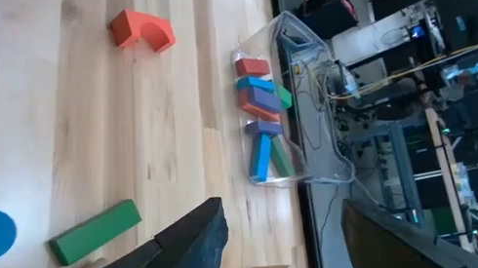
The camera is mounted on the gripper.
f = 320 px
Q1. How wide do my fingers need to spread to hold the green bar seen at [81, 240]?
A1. 2.4 centimeters.

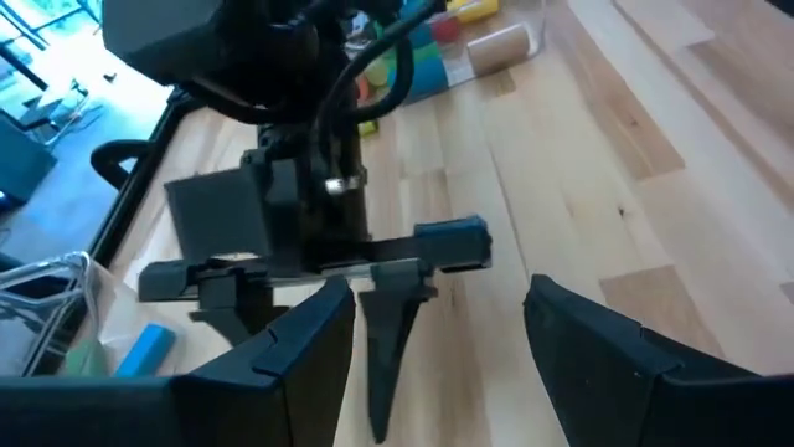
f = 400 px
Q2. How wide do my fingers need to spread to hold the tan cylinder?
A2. 3.7 centimeters.

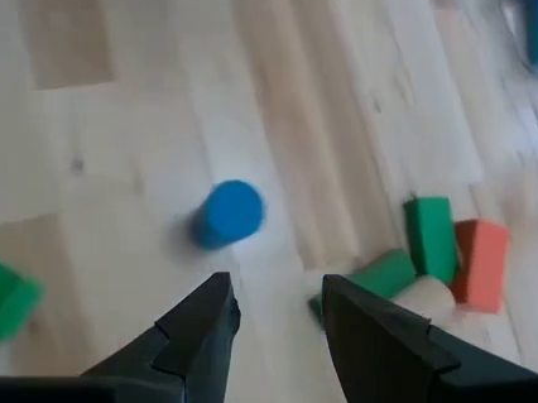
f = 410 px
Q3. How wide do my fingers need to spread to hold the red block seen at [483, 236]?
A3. 3.1 centimeters.

